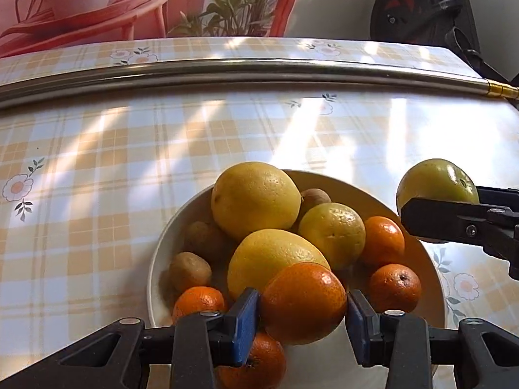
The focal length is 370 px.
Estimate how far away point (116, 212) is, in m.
0.252
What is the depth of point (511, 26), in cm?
108.7
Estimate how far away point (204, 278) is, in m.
0.209
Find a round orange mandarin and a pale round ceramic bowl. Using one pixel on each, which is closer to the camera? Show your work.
Round orange mandarin: at (304, 303), depth ≈ 13.2 cm
Pale round ceramic bowl: at (424, 266), depth ≈ 25.3 cm
Depths: 13.2 < 25.3
Closer: round orange mandarin
